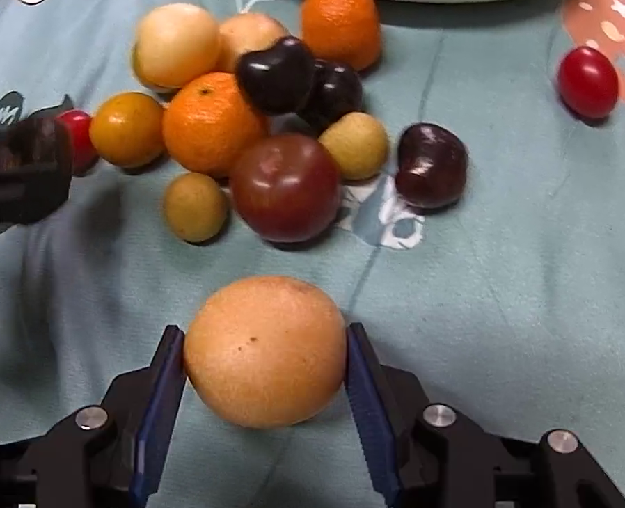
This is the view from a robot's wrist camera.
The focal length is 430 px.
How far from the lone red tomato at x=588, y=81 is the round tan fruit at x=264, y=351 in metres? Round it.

0.17 metres

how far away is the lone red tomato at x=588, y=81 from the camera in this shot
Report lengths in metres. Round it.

0.15 metres

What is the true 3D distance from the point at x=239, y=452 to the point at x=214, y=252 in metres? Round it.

0.08 metres

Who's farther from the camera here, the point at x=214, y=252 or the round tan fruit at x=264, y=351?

The point at x=214, y=252

